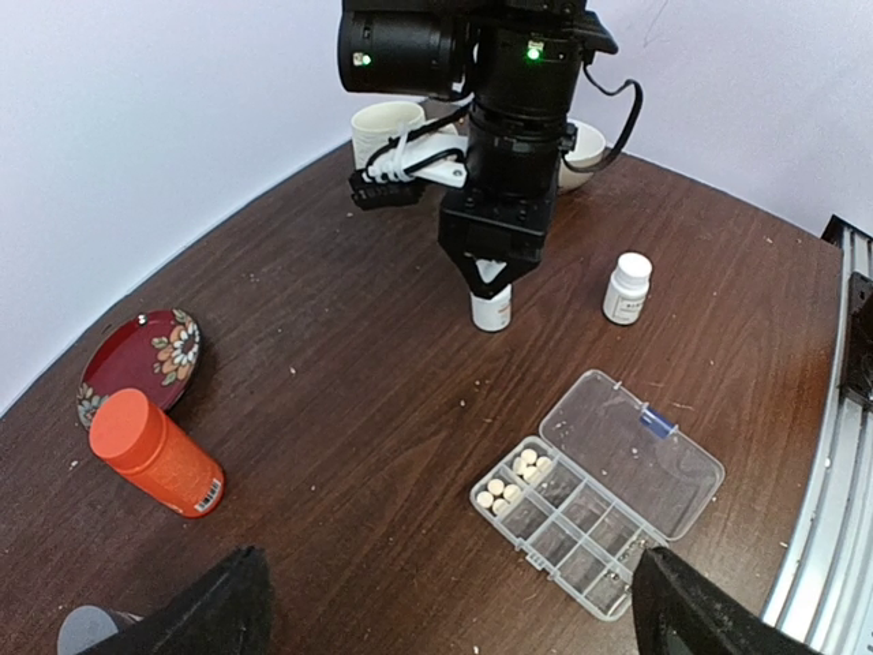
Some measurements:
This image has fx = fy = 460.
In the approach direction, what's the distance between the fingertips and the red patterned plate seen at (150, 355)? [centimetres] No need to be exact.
29 centimetres
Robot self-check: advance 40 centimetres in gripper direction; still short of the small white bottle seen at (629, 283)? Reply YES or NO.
NO
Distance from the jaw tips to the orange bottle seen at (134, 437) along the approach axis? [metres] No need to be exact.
0.12 metres
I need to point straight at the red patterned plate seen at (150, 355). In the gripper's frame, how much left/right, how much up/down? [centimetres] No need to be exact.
left: 31 centimetres, down: 9 centimetres
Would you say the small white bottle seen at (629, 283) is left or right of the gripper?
right
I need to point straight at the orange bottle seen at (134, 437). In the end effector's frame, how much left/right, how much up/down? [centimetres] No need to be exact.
left: 19 centimetres, down: 6 centimetres
